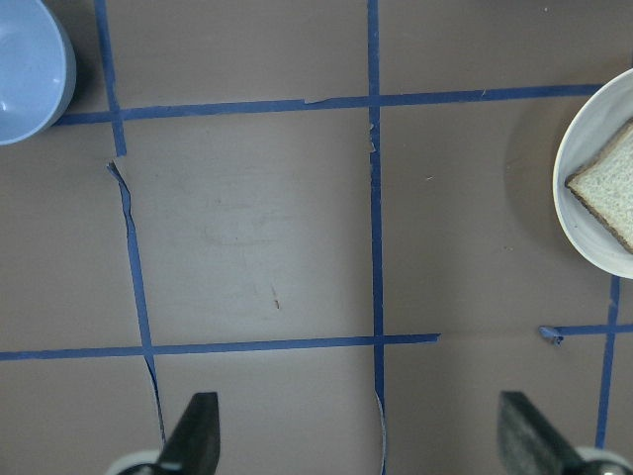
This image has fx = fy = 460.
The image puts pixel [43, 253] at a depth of 45.4 cm.
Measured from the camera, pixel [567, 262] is 45.7 cm away.
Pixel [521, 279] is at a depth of 46.1 cm.
